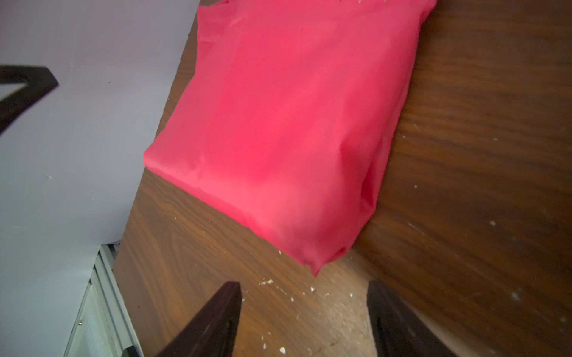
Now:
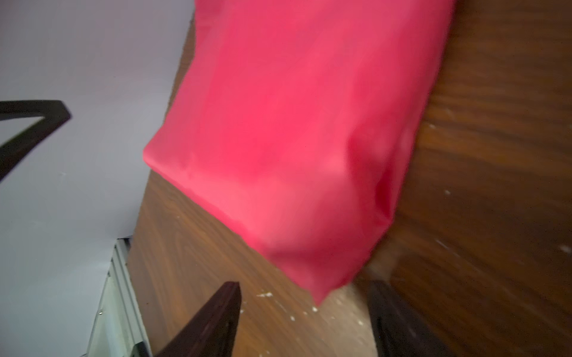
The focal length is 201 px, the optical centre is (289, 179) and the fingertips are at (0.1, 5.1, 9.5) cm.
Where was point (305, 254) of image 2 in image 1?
[307, 237]
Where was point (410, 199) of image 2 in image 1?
[388, 192]
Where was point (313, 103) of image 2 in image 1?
[311, 114]
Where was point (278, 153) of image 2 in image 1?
[281, 153]
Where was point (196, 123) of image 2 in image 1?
[203, 127]
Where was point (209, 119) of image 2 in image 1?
[217, 123]
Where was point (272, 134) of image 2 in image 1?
[276, 137]
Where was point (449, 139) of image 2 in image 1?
[416, 146]
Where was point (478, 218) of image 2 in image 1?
[436, 205]
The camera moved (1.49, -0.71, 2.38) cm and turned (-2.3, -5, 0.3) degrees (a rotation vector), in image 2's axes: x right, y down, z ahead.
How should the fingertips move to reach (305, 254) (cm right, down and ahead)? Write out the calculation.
Same point in image 1: (307, 237)
Lens distortion: small
Corrected for the turn = (307, 237) rotated by (2.3, 5, -0.3) degrees = (325, 229)
Shift in y = 229 - 254 = -25 px
Pixels from centre = 229 - 179 = 50 px
Depth = (focal length · move down - pixels from centre · move ahead) / shift = (201 · (-0.71) - 50 · 2.38) / (-25) = (-142.71 - 119) / (-25) = -261.71 / (-25) = 10.5 cm
Right of the camera ≈ 0.8 cm
Down from the camera ≈ 3.7 cm
From the fingertips = (right, down, depth) - fingertips = (0.8, 3.7, 10.5) - (0.1, 5.1, 9.5) = (0.7, -1.4, 1.0) cm
Between the fingers? maybe
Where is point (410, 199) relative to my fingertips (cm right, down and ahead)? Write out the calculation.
Same point in image 1: (388, 192)
Lens distortion: small
Corrected for the turn = (388, 192) rotated by (2.3, 5, -0.3) degrees = (411, 184)
Shift in y = 184 - 199 = -15 px
Pixels from centre = 184 - 179 = 5 px
Depth = (focal length · move down - pixels from centre · move ahead) / shift = (201 · (-0.71) - 5 · 2.38) / (-15) = (-142.71 - 11.9) / (-15) = -154.61 / (-15) = 10.3 cm
Right of the camera = (x - centre x) · depth / focal length = (410 - 289) · 10.3 / 201 = 6.2 cm
Down from the camera = (y - centre y) · depth / focal length = (199 - 179) · 10.3 / 201 = 1.0 cm
From the fingertips = (right, down, depth) - fingertips = (6.2, 1.0, 10.3) - (0.1, 5.1, 9.5) = (6.1, -4.1, 0.8) cm
Between the fingers? no
